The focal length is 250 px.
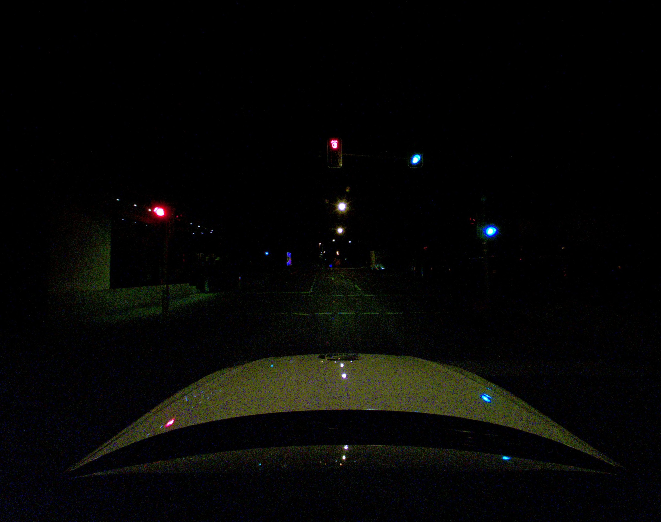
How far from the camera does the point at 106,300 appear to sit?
7.17 metres

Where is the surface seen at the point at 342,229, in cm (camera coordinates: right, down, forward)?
(142, -588, 4896)

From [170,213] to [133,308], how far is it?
3.27m

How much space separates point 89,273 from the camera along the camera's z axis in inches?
265

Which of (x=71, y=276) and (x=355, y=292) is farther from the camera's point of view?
(x=355, y=292)

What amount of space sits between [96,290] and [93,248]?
116 cm

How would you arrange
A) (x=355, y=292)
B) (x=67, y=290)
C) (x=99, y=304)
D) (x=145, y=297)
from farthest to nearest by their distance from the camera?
(x=355, y=292), (x=145, y=297), (x=99, y=304), (x=67, y=290)

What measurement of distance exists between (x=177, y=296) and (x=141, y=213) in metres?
3.72

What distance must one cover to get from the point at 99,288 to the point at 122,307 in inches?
38.6

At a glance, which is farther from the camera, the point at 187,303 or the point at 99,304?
the point at 187,303

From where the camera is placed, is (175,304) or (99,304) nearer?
(99,304)

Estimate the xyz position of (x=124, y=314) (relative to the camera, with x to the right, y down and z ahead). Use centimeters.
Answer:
(-606, 155, 710)

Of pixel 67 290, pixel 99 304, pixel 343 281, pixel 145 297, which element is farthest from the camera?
pixel 343 281

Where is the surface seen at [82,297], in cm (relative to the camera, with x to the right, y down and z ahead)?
(-666, 99, 652)

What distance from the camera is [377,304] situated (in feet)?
29.0

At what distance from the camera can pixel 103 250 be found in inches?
281

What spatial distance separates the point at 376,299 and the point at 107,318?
852 centimetres

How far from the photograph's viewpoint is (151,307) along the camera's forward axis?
27.2 feet

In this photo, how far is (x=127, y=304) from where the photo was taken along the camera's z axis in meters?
7.91

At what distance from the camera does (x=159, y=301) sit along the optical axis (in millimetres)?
9214

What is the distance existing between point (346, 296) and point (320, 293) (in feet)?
5.71

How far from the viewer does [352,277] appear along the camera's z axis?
943 inches

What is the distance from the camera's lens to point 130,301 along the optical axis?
8.03m
